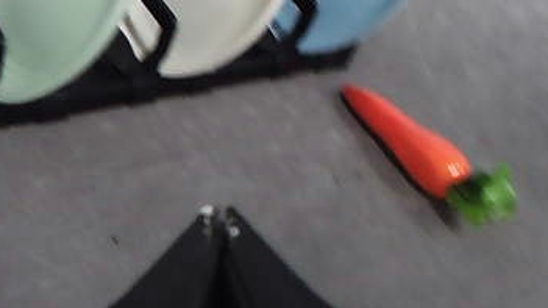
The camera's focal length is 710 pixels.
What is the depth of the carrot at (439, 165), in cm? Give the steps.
True size: about 14.0 cm
Opposite edges: (361, 121), (514, 208)
Size in the image = sqrt((514 - 361)^2 + (208 - 121)^2) = 176 px
Distance = focal length * true size / size in the image = 710 * 14.0 / 176 = 56.5 cm
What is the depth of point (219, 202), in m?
0.50
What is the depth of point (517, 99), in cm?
72.8
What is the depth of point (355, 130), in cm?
61.1
